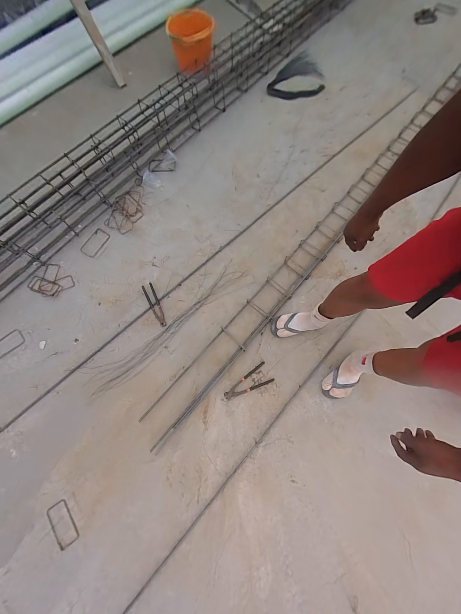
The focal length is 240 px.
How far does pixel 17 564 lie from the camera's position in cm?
87.3

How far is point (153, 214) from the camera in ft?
4.415

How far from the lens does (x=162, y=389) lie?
3.465ft

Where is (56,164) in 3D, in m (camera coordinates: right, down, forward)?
(-0.883, -0.724, 1.198)

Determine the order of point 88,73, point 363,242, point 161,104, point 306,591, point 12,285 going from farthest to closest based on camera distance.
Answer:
point 88,73, point 161,104, point 12,285, point 306,591, point 363,242

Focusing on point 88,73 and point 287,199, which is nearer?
point 287,199

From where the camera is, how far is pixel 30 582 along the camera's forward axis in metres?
0.857

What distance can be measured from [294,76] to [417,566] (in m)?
2.697

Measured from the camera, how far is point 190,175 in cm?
141.4

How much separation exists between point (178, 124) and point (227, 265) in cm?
98.7

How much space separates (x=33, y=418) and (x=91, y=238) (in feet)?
2.956

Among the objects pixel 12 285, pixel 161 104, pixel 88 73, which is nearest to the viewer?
pixel 12 285

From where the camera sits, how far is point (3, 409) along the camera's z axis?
3.430 ft

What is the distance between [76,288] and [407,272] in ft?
4.497

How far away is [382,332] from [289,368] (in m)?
0.499

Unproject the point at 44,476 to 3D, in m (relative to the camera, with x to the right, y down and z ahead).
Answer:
(-0.749, 0.683, 0.954)

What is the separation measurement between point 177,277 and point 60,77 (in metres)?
1.855

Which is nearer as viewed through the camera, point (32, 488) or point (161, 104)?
point (32, 488)

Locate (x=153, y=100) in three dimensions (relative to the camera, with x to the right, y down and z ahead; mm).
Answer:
(-440, -1180, 1347)

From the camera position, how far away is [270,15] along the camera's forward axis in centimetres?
154.1

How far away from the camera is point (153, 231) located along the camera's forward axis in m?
1.299

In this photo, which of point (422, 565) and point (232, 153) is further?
point (232, 153)

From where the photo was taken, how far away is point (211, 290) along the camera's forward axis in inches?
47.74
